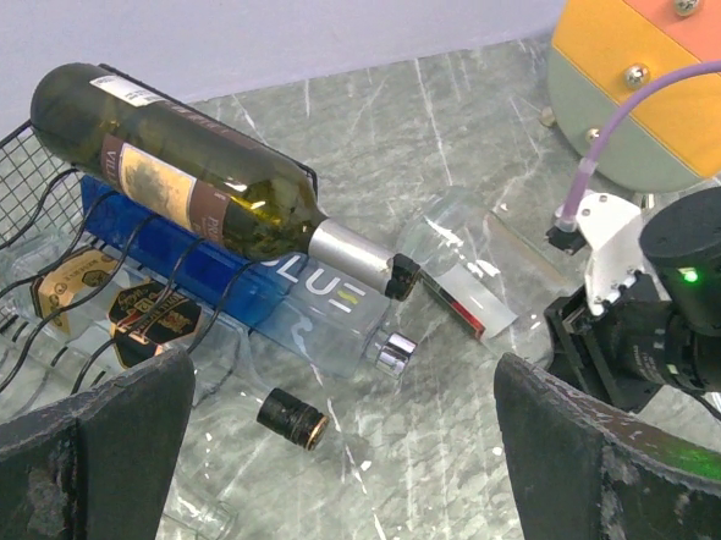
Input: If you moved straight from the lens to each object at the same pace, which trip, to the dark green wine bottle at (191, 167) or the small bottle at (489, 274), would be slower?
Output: the small bottle
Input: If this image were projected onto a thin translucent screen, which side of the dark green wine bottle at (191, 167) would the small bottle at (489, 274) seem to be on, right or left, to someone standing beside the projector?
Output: right
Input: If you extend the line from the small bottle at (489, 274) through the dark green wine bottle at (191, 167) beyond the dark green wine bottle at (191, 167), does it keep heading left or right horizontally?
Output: left
